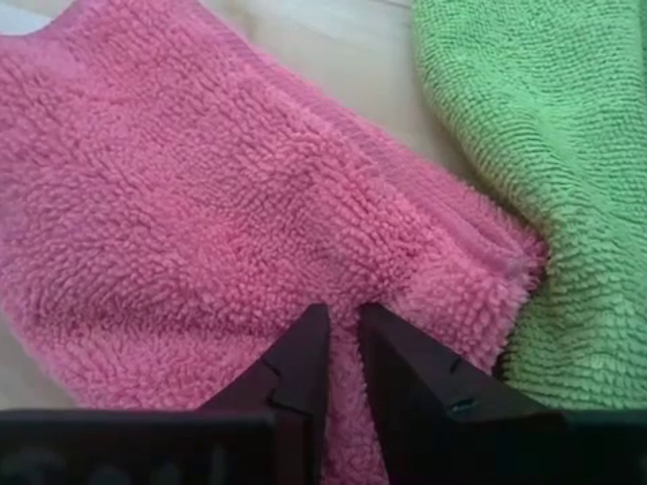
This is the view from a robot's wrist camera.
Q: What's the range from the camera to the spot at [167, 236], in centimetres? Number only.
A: 10.5
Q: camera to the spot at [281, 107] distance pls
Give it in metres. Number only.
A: 0.112
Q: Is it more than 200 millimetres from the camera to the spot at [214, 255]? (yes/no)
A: no
